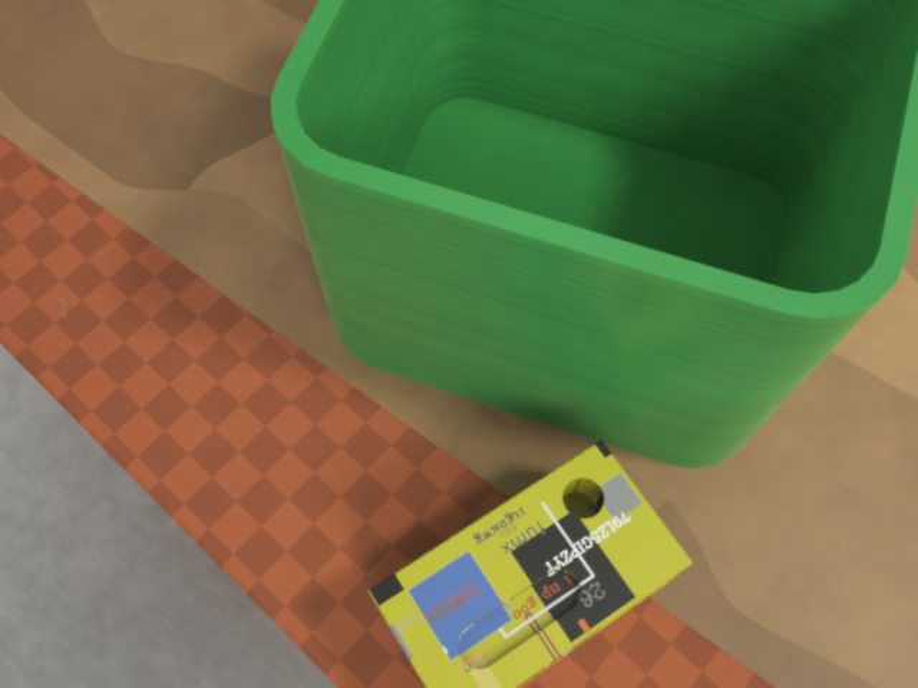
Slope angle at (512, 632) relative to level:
0 degrees
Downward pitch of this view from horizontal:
66 degrees
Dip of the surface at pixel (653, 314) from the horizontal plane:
90 degrees
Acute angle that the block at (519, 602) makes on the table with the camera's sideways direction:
33 degrees
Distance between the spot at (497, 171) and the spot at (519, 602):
19 cm
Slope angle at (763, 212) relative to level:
0 degrees
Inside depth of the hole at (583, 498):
2 cm
